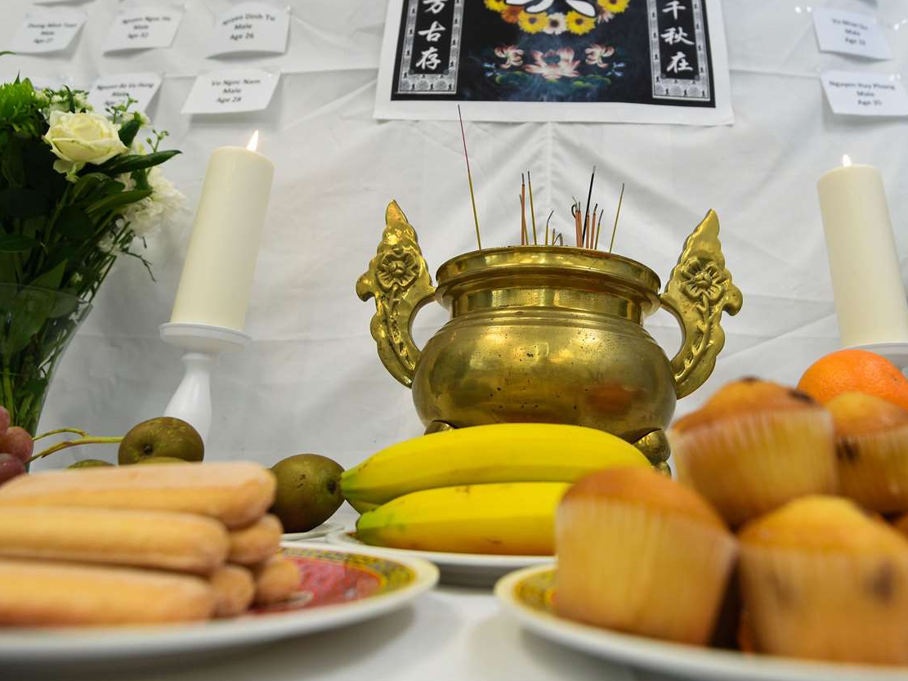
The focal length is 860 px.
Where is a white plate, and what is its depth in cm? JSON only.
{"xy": [451, 561], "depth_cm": 40.8}
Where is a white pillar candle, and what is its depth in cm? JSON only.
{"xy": [225, 239], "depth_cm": 77.2}
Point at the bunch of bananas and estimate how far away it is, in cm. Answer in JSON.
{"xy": [478, 486], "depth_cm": 46.1}
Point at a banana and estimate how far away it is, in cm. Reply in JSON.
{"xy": [487, 459], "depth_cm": 46.7}
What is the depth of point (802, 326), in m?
0.912
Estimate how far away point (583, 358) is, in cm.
57.6
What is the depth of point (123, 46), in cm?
104.2
